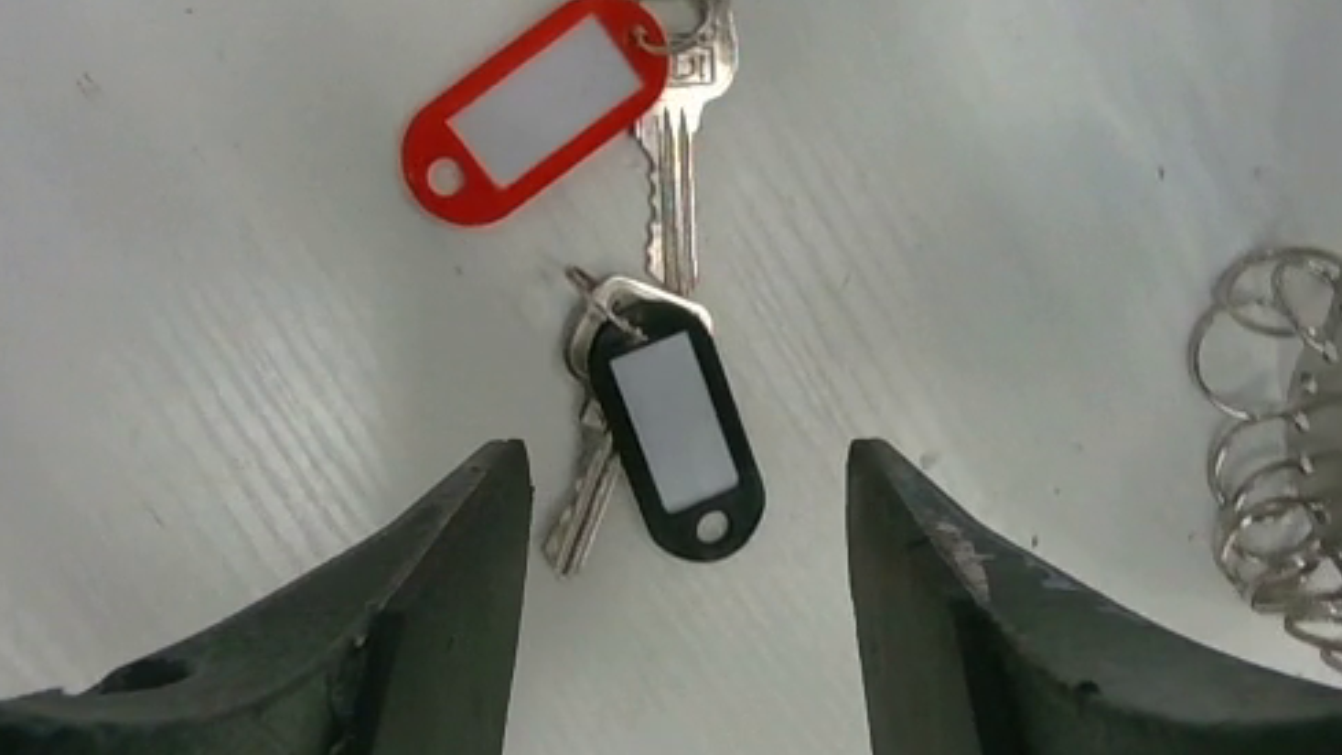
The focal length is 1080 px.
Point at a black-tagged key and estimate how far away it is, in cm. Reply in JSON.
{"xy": [662, 388], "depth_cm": 18.4}
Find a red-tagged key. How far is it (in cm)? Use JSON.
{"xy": [583, 72], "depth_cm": 17.4}
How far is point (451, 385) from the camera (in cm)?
17.9
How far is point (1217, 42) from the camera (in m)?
0.199
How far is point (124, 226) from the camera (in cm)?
16.7
